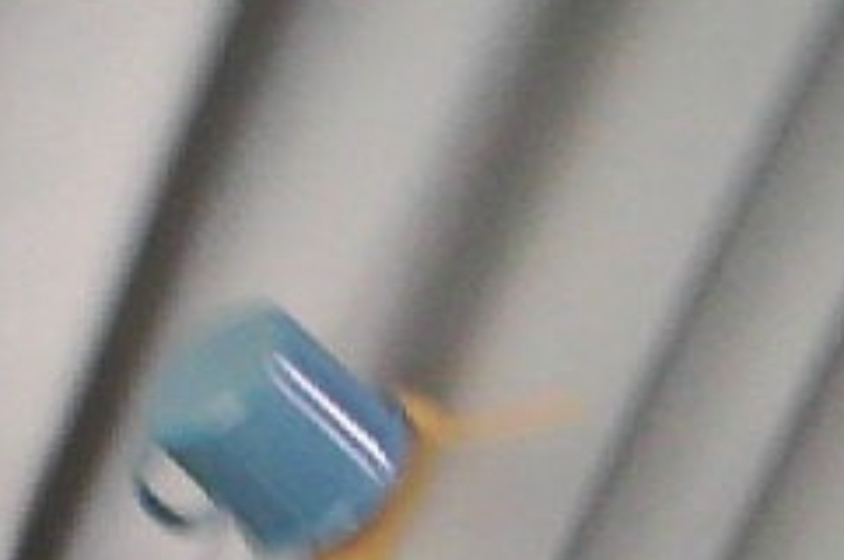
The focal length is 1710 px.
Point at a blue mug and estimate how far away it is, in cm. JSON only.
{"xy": [288, 446], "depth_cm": 59.8}
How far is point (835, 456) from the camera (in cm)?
87.8
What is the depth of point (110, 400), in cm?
68.9
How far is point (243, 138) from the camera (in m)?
0.669
